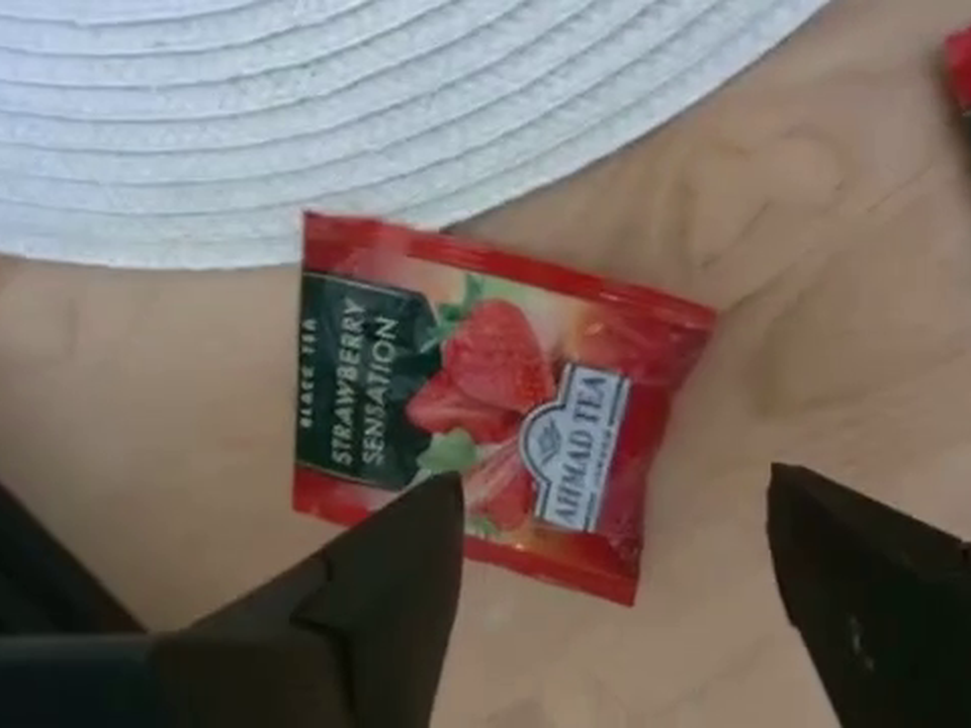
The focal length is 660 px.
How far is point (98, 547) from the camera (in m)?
0.151
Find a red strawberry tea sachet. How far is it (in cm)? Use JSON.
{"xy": [496, 365], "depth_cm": 12.0}
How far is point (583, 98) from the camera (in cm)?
10.7
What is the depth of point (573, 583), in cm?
13.3
